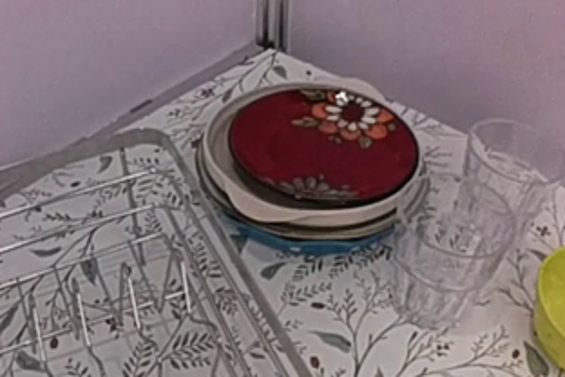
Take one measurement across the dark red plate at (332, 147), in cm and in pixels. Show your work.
Physical size ≈ 15.8 cm
Opposite edges: (230, 145), (417, 145)
Apparent size = 417 − 230 = 187 px
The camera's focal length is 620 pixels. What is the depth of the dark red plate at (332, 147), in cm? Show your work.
Distance from the camera = focal length × physical size ÷ apparent size = 620 × 15.8 ÷ 187 = 52.4 cm
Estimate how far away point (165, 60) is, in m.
0.657
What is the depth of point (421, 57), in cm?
64.8
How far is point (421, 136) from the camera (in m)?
0.594
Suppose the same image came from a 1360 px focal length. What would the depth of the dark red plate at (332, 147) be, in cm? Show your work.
Distance from the camera = focal length × physical size ÷ apparent size = 1360 × 15.8 ÷ 187 = 114.9 cm
